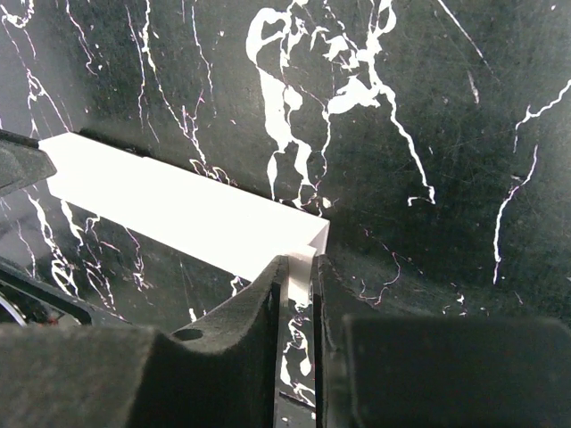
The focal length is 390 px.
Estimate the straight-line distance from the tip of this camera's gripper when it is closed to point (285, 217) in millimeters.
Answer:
24

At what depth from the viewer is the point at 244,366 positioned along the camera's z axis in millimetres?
63

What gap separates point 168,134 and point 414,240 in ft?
0.397

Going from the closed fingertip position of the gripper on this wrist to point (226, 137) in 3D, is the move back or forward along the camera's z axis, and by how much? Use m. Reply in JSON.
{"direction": "forward", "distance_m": 0.020}

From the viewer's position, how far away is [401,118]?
0.128 metres

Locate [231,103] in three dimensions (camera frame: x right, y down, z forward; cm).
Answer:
(-2.2, -4.5, 16.0)

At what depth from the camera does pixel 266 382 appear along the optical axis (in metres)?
0.092

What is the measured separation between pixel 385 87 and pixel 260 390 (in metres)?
0.098

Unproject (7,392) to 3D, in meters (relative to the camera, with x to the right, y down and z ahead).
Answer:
(-0.022, 0.014, 0.032)

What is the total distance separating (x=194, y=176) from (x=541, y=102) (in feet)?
0.470

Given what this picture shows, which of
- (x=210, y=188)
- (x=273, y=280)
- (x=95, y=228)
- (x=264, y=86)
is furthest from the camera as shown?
(x=95, y=228)

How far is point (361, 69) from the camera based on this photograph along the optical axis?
12.7 centimetres

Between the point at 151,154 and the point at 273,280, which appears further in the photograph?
the point at 151,154

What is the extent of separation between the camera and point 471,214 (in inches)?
5.16

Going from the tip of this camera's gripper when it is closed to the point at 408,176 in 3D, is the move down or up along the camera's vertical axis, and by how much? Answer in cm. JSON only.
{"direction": "up", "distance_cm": 3.3}

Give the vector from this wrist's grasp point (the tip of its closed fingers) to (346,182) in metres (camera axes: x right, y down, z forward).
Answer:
(0.019, -0.031, 0.001)

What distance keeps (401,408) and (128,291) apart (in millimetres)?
277

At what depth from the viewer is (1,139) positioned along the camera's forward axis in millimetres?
188

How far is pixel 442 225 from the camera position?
0.454 ft

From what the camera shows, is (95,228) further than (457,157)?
Yes

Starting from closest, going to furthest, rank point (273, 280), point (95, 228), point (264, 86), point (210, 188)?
point (273, 280) < point (264, 86) < point (210, 188) < point (95, 228)

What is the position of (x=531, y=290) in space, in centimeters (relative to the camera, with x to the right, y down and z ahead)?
(9.0, 2.8, 13.3)

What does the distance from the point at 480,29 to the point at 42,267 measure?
34.8cm

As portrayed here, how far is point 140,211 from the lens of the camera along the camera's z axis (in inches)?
6.93

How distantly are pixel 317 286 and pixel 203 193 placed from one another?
0.290 ft

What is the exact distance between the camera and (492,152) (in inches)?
4.66

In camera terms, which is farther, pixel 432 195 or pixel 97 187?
pixel 97 187
